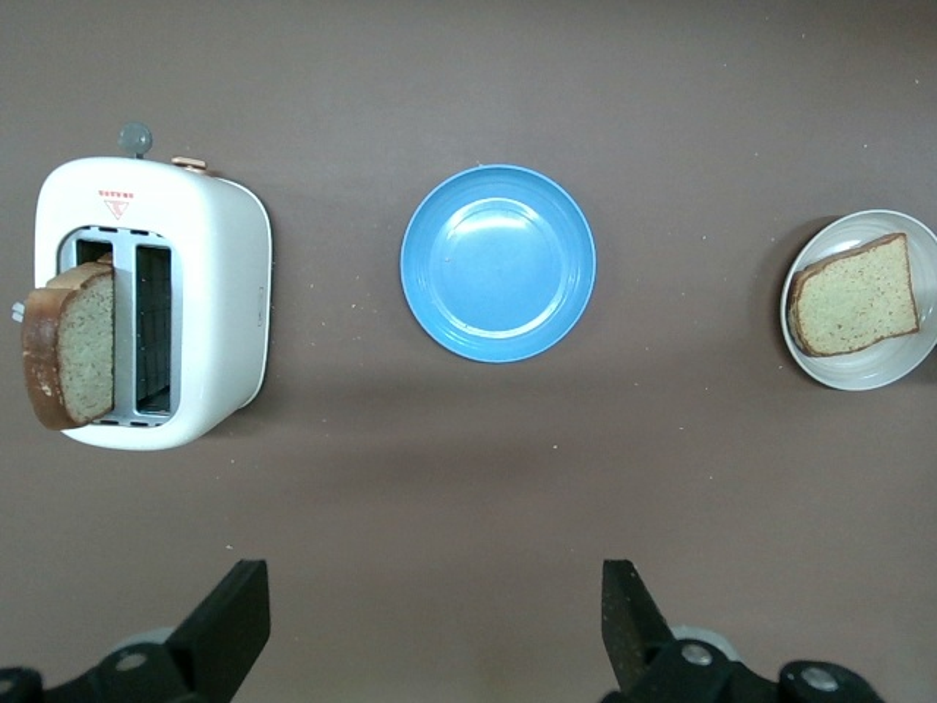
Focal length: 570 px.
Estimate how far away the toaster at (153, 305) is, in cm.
43.1
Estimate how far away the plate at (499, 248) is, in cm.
57.0
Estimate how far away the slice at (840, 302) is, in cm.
64.7
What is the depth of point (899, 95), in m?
0.601
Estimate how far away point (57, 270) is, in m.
0.413
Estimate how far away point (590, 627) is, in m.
0.684
